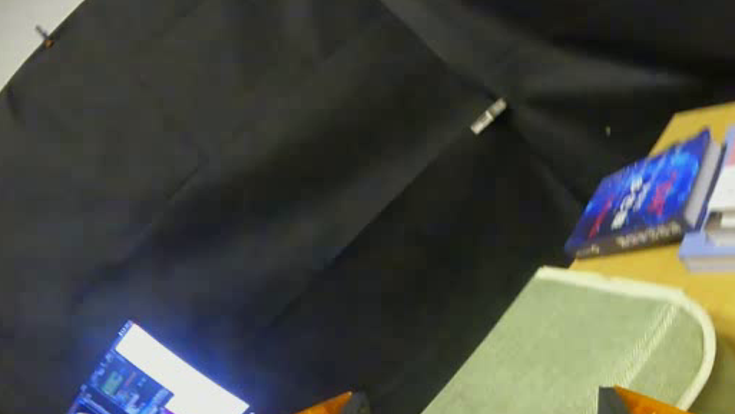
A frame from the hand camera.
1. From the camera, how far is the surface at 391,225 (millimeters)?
1114 mm or so.
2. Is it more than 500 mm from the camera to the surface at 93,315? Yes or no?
yes
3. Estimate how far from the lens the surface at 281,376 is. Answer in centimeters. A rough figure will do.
111 cm, roughly.
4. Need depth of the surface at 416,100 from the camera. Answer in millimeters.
It's 1125 mm away.
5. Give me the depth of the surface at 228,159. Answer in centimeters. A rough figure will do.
I'd estimate 113 cm.
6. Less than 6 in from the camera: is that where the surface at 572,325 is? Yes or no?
no
